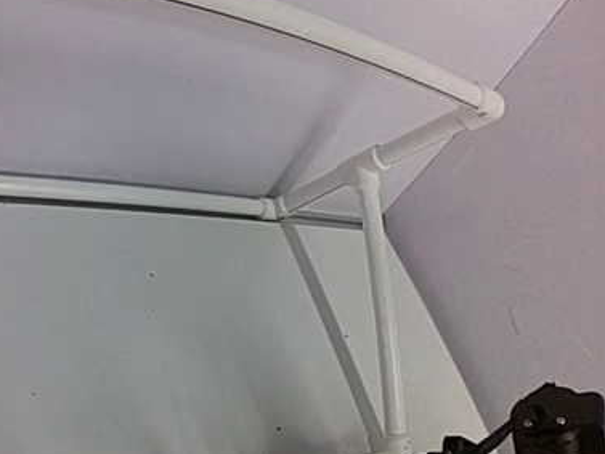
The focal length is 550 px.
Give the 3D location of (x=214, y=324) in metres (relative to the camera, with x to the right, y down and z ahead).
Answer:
(-0.100, 0.111, 0.610)

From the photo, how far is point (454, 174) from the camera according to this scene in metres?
0.90

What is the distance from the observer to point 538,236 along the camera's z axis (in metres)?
0.78

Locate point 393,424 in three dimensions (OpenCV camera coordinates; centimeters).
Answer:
(11.0, 22.3, 59.8)

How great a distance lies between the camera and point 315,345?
677 mm

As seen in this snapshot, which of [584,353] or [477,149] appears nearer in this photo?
[584,353]

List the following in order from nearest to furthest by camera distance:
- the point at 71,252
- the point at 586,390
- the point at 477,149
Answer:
the point at 71,252
the point at 586,390
the point at 477,149

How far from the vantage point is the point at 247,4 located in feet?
1.13

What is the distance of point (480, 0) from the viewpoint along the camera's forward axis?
685 millimetres

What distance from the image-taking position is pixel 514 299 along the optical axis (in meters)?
0.80

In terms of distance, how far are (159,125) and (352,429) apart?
0.43m

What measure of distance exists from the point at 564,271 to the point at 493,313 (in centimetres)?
13.6

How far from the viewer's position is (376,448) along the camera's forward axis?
61.5cm

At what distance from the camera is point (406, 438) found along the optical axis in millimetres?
594

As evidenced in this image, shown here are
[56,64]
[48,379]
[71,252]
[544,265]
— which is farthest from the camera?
[544,265]

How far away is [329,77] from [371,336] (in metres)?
0.35

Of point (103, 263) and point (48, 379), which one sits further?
point (103, 263)

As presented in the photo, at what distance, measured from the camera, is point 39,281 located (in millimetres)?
513

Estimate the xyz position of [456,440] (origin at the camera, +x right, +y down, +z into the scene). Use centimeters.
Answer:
(13.1, 16.9, 41.4)

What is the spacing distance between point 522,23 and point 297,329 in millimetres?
557

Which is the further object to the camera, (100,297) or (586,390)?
(586,390)

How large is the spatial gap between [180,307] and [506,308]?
0.50 m

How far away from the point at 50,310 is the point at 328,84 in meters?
0.44
